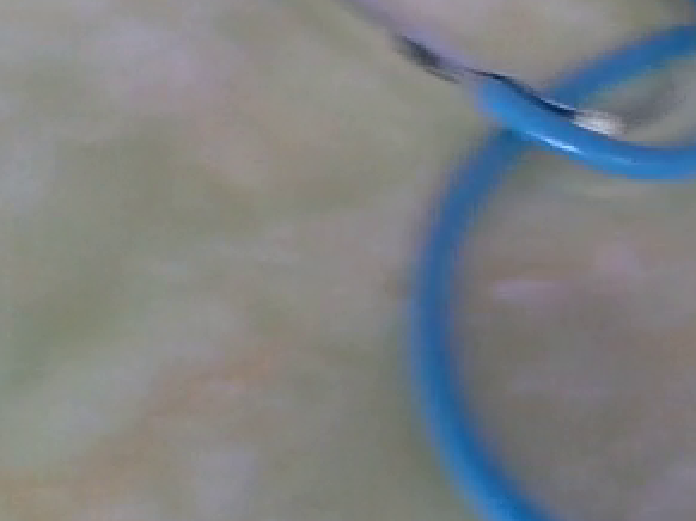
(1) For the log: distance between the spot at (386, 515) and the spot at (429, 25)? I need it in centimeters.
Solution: 12.3 cm.
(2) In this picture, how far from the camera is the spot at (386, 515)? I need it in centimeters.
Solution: 18.9 cm.
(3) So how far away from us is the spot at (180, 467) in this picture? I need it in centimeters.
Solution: 19.8 cm.
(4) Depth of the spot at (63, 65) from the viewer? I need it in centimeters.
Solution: 24.3 cm.
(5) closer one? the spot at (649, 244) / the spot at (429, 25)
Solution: The spot at (649, 244).
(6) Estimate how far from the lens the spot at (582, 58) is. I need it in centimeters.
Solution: 23.0 cm.
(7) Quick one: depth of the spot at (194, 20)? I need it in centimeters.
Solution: 24.6 cm.
